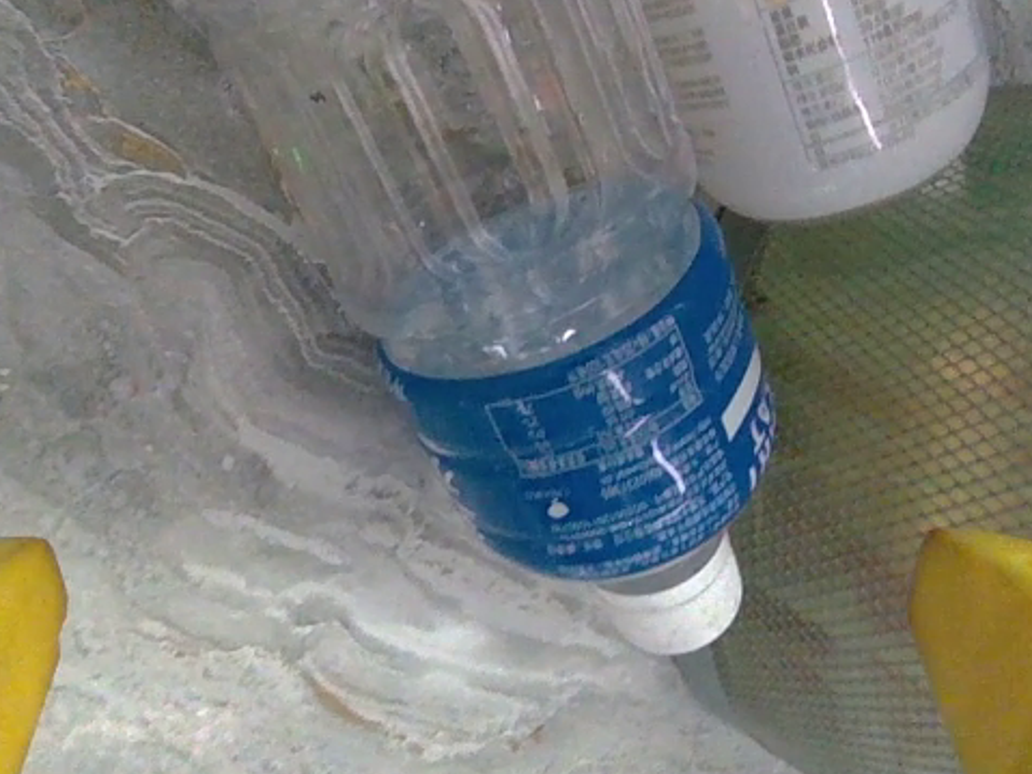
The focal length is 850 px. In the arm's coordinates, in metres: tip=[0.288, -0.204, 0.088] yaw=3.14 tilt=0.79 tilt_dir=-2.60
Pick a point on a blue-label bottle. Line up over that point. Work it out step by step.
Blue-label bottle: at (546, 307)
Where the gripper would land: (209, 442)
Offset right in the image ≈ 0.027 m
Offset up in the image ≈ 0.027 m
Image right, in the arm's axes = (cos(yaw), sin(yaw)) = (cos(3.14), sin(3.14)) = (-1.000, 0.002)
Image up, in the arm's axes = (-sin(yaw), cos(yaw)) = (-0.002, -1.000)
Move = offset right * image right + offset up * image up = 0.027 * (-1.000, 0.002) + 0.027 * (-0.002, -1.000) = (-0.027, -0.027) m
Goal = tip + move = (0.288, -0.204) + (-0.027, -0.027) = (0.261, -0.231) m
Distance to move = sqrt((-0.027)^2 + (-0.027)^2) = 0.038 m
Lined up before the move (within 0.02 m)? 0.038 >= 0.02, so no
